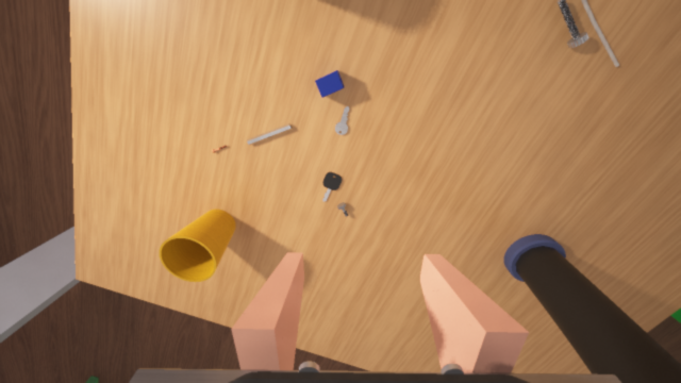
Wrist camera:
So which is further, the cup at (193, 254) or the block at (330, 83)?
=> cup
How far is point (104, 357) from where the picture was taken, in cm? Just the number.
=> 196.2
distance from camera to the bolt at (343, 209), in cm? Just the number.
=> 43.6
